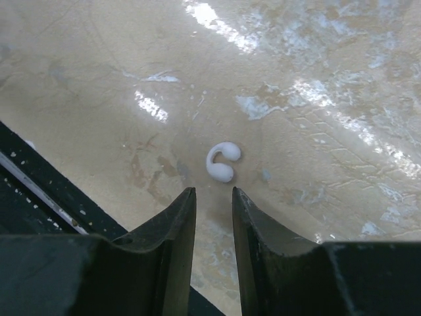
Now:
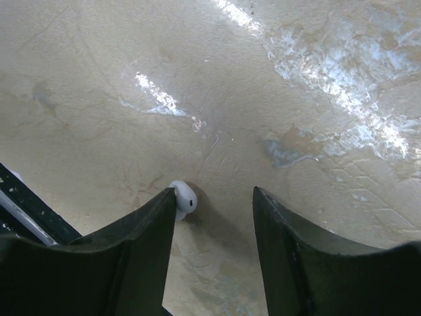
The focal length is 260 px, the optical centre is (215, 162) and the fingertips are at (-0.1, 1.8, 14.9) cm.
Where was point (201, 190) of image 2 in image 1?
[190, 144]
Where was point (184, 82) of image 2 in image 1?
[175, 54]
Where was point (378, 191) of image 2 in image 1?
[334, 134]
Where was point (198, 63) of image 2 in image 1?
[186, 38]
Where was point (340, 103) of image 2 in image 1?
[299, 63]
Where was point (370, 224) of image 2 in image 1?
[329, 163]
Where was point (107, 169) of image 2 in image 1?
[110, 132]
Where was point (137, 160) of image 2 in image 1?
[136, 122]
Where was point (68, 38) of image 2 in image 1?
[81, 23]
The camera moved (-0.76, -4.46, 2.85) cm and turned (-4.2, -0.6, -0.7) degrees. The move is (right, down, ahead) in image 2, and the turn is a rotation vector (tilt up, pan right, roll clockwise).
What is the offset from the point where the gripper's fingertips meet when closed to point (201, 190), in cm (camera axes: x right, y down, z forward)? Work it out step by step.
Match in image 1: (190, 144)
Lens distortion: small
Corrected for the turn = (190, 144) rotated by (4.2, 0.6, 0.7) degrees = (193, 124)
Disparity in y = 124 - 190 = -66 px
Pixels from centre = 124 - 162 = -38 px
Depth = (focal length · move down - pixels from centre · move ahead) / disparity = (260 · (-4.46) - (-38) · 2.85) / (-66) = (-1159.6 - (-108.3)) / (-66) = -1051.3 / (-66) = 15.9 cm
Right of the camera = (x - centre x) · depth / focal length = (201 - 215) · 15.9 / 260 = -0.9 cm
Down from the camera = (y - centre y) · depth / focal length = (190 - 162) · 15.9 / 260 = 1.7 cm
Offset = (right, down, depth) - fingertips = (-0.9, 1.7, 15.9) - (-0.1, 1.8, 14.9) = (-0.8, -0.1, 1.0) cm
Is that point where the fingertips would close? maybe
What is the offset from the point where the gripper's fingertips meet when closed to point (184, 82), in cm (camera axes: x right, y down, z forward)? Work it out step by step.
Match in image 1: (175, 54)
Lens distortion: small
Corrected for the turn = (175, 54) rotated by (4.2, 0.6, 0.7) degrees = (178, 31)
Disparity in y = 31 - 82 = -51 px
Pixels from centre = 31 - 162 = -131 px
Depth = (focal length · move down - pixels from centre · move ahead) / disparity = (260 · (-4.46) - (-131) · 2.85) / (-51) = (-1159.6 - (-373.35)) / (-51) = -786.25 / (-51) = 15.4 cm
Right of the camera = (x - centre x) · depth / focal length = (184 - 215) · 15.4 / 260 = -1.8 cm
Down from the camera = (y - centre y) · depth / focal length = (82 - 162) · 15.4 / 260 = -4.7 cm
Offset = (right, down, depth) - fingertips = (-1.8, -4.7, 15.4) - (-0.1, 1.8, 14.9) = (-1.7, -6.5, 0.5) cm
Is that point where the fingertips would close? no
